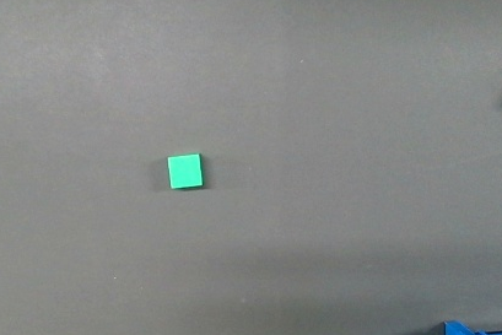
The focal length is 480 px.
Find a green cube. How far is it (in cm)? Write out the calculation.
Pixel: (183, 166)
Edges: (183, 154), (186, 186)
Size in pixels = √((186 - 183)² + (186 - 154)²) = 32 px
Physical size ≈ 3.6 cm
Distance = focal length · physical size / size in pixels = 480 · 3.6 / 32 = 54.0 cm
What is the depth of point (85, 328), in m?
0.595
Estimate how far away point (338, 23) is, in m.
0.537
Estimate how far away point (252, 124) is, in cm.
55.6
